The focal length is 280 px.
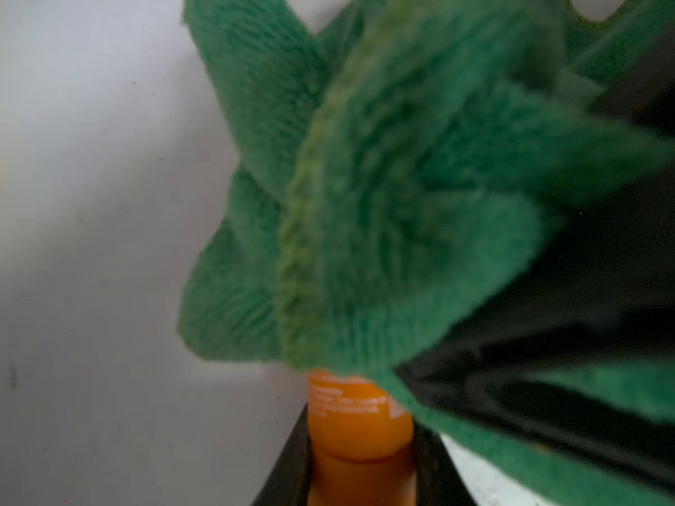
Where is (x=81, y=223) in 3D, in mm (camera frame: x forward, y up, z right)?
(105, 10, -89)

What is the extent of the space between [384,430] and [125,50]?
0.478 ft

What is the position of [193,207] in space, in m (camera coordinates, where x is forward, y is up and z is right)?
(0.103, 0.015, -0.050)

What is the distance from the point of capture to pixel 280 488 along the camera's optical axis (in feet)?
0.207

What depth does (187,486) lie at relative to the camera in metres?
0.099

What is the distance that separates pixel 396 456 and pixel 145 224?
10.5 centimetres

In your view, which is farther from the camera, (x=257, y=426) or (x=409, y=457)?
(x=257, y=426)

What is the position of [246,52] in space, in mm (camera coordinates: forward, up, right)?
(69, 45, -22)

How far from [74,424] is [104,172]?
81mm

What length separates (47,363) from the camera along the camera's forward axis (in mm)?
104

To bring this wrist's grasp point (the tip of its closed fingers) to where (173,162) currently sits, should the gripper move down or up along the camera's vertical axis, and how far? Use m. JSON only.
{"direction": "up", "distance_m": 0.079}

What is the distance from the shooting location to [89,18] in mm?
109

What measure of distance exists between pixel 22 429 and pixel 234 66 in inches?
5.13

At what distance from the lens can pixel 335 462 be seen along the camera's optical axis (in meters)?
0.072

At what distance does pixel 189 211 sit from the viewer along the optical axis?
103mm

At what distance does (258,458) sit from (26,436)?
0.255 feet

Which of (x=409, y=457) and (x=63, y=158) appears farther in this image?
(x=63, y=158)

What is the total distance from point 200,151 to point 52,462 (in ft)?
0.358

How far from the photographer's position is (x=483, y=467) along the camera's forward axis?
0.303 ft

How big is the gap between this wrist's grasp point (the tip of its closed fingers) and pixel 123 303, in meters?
0.087

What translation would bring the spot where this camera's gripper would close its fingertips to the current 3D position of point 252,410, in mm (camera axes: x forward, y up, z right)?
(3, -1, -35)

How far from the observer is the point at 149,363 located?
10.1 centimetres

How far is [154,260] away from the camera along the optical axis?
103 mm
